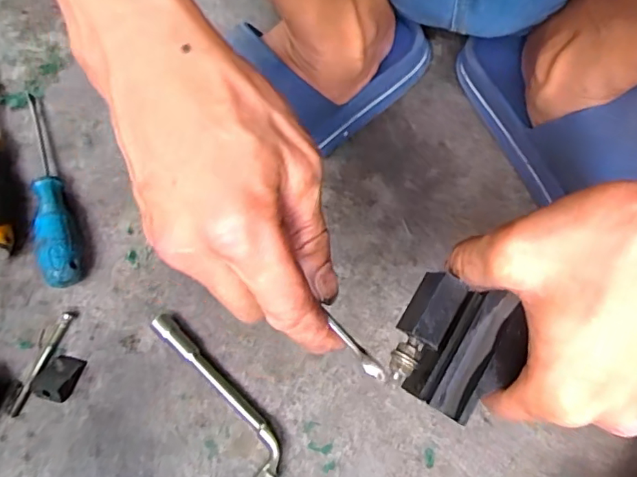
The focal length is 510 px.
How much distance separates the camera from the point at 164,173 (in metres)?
0.206

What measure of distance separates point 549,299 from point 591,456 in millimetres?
204

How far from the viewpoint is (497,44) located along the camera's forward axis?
1.435ft

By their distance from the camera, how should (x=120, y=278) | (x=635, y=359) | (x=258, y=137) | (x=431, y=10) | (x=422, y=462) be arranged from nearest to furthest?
(x=635, y=359) → (x=258, y=137) → (x=422, y=462) → (x=431, y=10) → (x=120, y=278)

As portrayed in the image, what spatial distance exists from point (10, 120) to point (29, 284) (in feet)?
0.543

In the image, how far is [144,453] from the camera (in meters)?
0.358

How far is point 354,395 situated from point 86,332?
0.670 ft

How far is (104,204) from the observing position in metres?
0.451

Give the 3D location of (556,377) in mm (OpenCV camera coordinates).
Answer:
(84, 49, 170)

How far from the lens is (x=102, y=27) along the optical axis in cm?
21.2

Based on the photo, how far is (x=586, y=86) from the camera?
12.35 inches

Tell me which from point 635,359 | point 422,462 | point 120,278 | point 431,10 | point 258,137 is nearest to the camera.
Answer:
point 635,359

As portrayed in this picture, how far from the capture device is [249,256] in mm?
196

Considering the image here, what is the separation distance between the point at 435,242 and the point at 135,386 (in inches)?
9.56

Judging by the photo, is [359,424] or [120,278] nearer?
[359,424]

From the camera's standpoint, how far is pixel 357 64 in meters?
0.392

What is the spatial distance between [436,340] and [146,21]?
0.557ft

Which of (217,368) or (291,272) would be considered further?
(217,368)

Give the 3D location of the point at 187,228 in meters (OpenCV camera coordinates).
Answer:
(-0.048, -0.004, 0.201)

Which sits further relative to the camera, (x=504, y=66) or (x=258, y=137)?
(x=504, y=66)

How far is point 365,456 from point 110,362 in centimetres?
19.6

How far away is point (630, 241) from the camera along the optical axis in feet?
0.535

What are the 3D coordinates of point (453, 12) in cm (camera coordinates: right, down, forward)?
(9.4, -15.6, 34.7)
